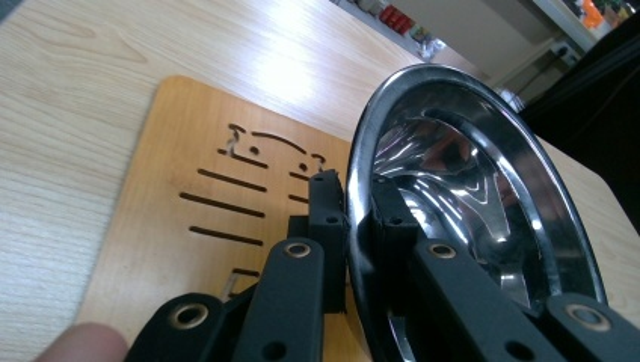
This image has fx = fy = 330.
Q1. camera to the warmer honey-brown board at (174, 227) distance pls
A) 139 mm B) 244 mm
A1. A

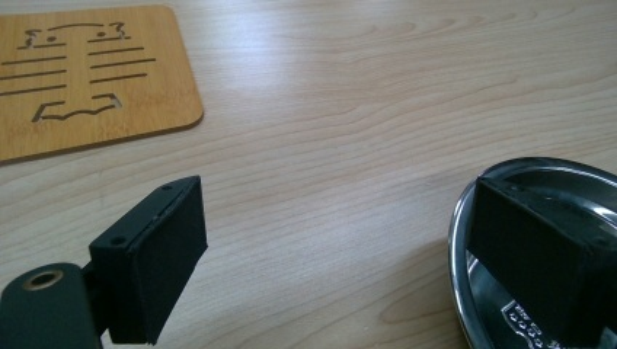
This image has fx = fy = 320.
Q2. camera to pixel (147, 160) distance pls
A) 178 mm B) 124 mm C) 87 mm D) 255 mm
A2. A

